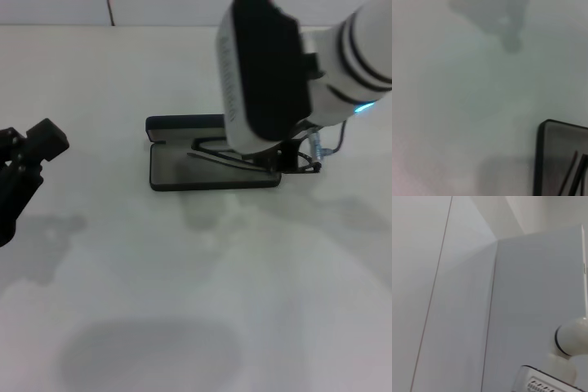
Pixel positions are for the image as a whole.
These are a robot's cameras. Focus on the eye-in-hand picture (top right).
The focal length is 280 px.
1. The spot at [525, 57] is how far from the camera, in cm?
33.3cm.
2. The spot at [418, 80] and the spot at [505, 49]: distance, in cm?
10.6cm.
3. What depth would a depth sensor at the camera report for the spot at [519, 38], in cm?
33.9cm.
4. Report the depth value at the spot at [418, 80]. (in cm)
28.1cm.
5. camera to the spot at [505, 49] distance pls
(in cm)
32.7cm.
6. How far back from the lens is the spot at [541, 59], in cm?
34.1cm.
7. What is the distance between the camera and the spot at [398, 98], in cm?
27.0cm.
8. What's the distance from my viewpoint to the spot at [506, 131], in cm?
29.6cm.
